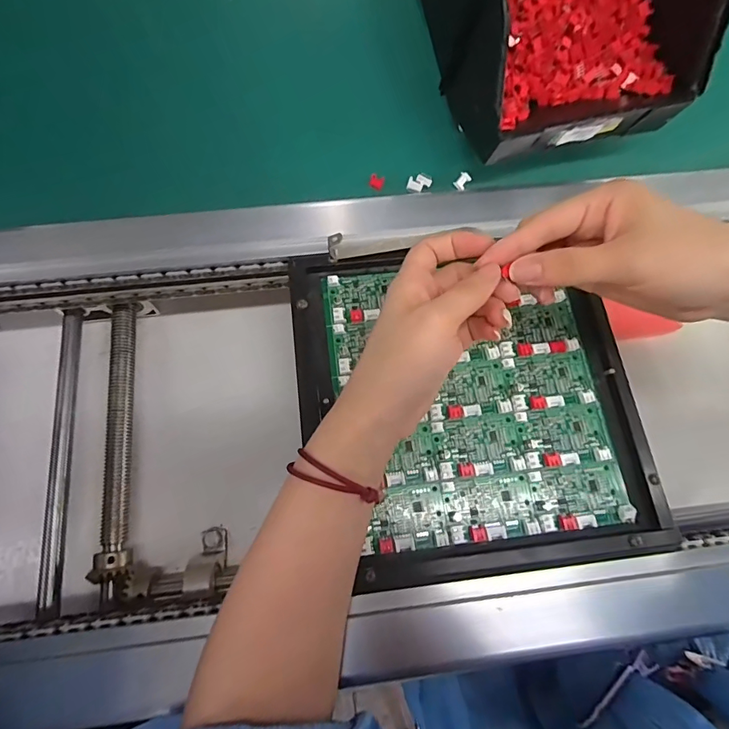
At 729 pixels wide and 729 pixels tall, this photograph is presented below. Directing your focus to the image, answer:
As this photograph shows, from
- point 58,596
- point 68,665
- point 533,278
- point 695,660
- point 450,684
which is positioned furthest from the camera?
point 450,684

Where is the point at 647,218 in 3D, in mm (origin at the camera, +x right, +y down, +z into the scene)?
(131, -68, 204)

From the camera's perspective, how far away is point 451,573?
261 millimetres

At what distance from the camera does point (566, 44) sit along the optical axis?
31.9 cm

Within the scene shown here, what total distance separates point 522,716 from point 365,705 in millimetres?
509

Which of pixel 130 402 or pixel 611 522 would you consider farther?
pixel 130 402

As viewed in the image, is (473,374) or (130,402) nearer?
(473,374)

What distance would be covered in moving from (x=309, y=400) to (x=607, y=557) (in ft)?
0.680

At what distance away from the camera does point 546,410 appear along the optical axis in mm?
302

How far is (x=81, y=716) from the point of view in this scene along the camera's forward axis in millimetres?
248

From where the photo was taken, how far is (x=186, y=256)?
320mm

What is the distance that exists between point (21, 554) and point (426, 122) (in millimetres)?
464

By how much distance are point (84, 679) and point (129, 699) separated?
0.139ft

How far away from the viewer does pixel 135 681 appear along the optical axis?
290mm

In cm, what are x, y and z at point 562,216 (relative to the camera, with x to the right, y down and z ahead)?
(10.1, -7.5, 22.3)

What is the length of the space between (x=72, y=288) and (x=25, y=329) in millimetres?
136

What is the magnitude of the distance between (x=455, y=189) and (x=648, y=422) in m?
0.289

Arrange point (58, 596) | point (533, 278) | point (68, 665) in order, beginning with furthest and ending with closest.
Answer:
point (58, 596) → point (68, 665) → point (533, 278)

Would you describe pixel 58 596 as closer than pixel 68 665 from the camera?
No

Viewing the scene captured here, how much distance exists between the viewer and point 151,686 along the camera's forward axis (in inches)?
11.78

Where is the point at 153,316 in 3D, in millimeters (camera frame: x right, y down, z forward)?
(-200, -46, 400)

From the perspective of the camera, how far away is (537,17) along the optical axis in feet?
1.045

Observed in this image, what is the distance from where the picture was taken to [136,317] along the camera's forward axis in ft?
1.267
